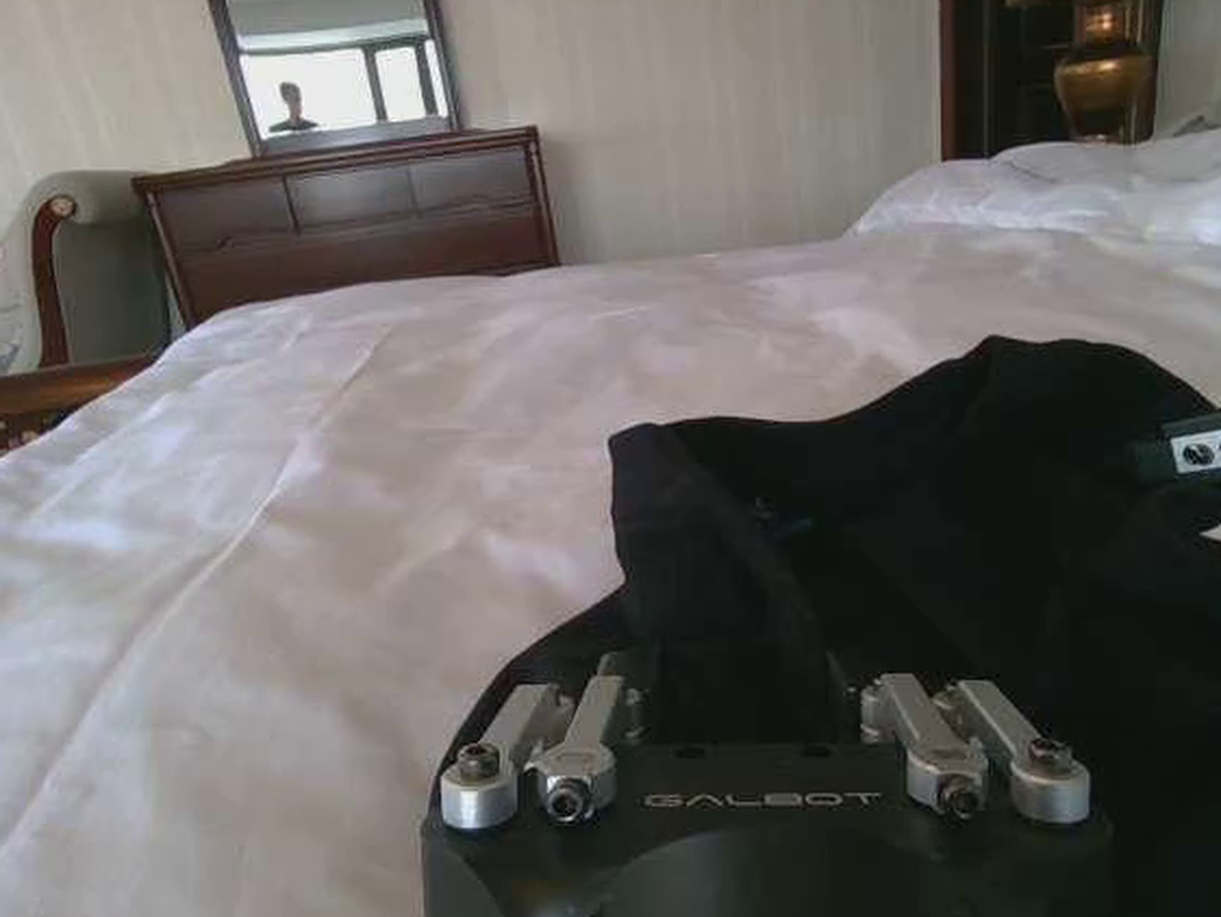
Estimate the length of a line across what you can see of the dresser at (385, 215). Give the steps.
Physical size: about 112.2 cm
Endpoints: (164, 251), (545, 190)
Apparent size = sqrt((545 - 164)^2 + (251 - 190)^2) = 386 px
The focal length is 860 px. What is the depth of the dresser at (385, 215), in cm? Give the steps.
Distance from the camera = focal length * physical size / apparent size = 860 * 112.2 / 386 = 250.0 cm
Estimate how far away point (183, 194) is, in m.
2.433
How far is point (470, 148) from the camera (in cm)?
254.4
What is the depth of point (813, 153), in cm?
322.5
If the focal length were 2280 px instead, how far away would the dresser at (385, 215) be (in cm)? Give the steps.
Distance from the camera = focal length * physical size / apparent size = 2280 * 112.2 / 386 = 662.7 cm
